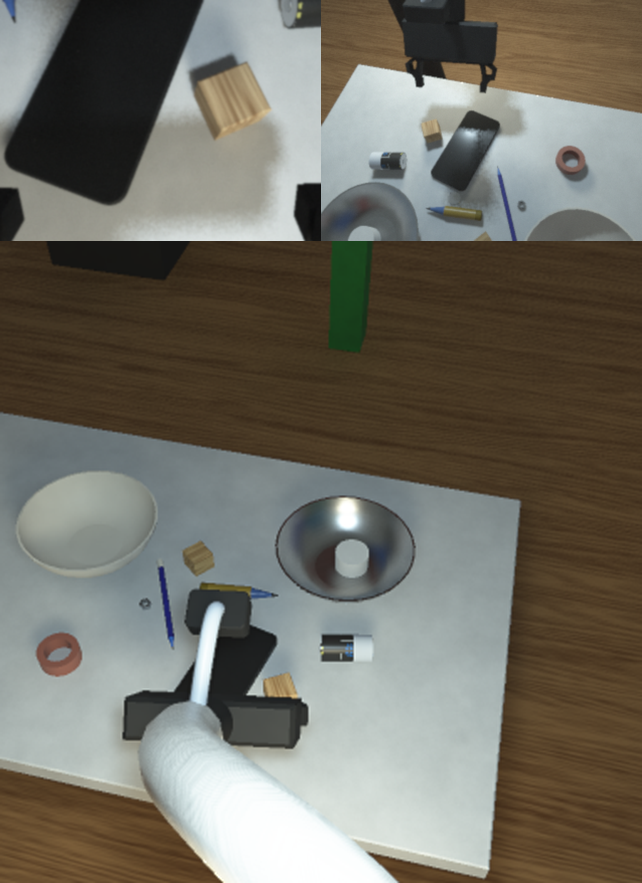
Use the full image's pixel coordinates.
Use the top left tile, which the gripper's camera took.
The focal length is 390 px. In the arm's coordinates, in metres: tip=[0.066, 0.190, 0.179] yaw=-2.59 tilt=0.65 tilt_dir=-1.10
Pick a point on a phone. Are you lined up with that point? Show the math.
Phone: at (106, 80)
Going straight down, the gripper lands at: (159, 204)
Error right in the image ≈ -0.032 m
Error up in the image ≈ 0.075 m
Image right, in the arm's axes = (cos(yaw), sin(yaw)) = (cos(-2.59), sin(-2.59)) = (-0.852, -0.524)
Image up, in the arm's axes = (-sin(yaw), cos(yaw)) = (0.524, -0.852)
Move = error right * image right + error up * image up = -0.032 * (-0.852, -0.524) + 0.075 * (0.524, -0.852) = (0.067, -0.047) m
Goal = tip + move = (0.066, 0.190) + (0.067, -0.047) = (0.133, 0.143) m
Length of the move = sqrt(0.067^2 + (-0.047)^2) = 0.082 m
Lined up (within 0.02 m)? 0.082 >= 0.02, so no
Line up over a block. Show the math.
Block: at (231, 100)
Going straight down, the gripper lands at: (159, 204)
Error right in the image ≈ 0.040 m
Error up in the image ≈ 0.055 m
Image right, in the arm's axes = (cos(yaw), sin(yaw)) = (cos(-2.59), sin(-2.59)) = (-0.852, -0.524)
Image up, in the arm's axes = (-sin(yaw), cos(yaw)) = (0.524, -0.852)
Move = error right * image right + error up * image up = 0.040 * (-0.852, -0.524) + 0.055 * (0.524, -0.852) = (-0.005, -0.068) m
Goal = tip + move = (0.066, 0.190) + (-0.005, -0.068) = (0.061, 0.122) m
Length of the move = sqrt((-0.005)^2 + (-0.068)^2) = 0.068 m
Lined up already (within 0.02 m)? 0.068 >= 0.02, so no
